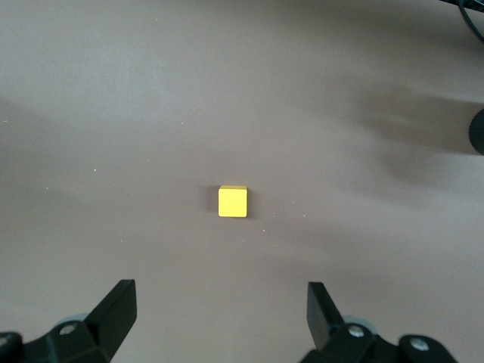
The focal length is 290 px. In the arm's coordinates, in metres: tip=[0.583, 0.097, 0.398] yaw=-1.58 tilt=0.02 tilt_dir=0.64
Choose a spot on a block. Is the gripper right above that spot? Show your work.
Block: at (232, 196)
Spot straight below the gripper: (238, 197)
Error right in the picture ~ -0.011 m
Error up in the picture ~ 0.003 m
Picture right, in the arm's axes = (cos(yaw), sin(yaw)) = (cos(-1.58), sin(-1.58)) = (-0.009, -1.000)
Picture up, in the arm's axes = (-sin(yaw), cos(yaw)) = (1.000, -0.009)
Move = error right * picture right + error up * picture up = -0.011 * (-0.009, -1.000) + 0.003 * (1.000, -0.009) = (0.003, 0.011) m
New position = tip + move = (0.583, 0.097) + (0.003, 0.011) = (0.586, 0.108) m
Distance to move = sqrt(0.003**2 + 0.011**2) = 0.011 m
Lined up (within 0.02 m)? 0.011 < 0.02, so yes
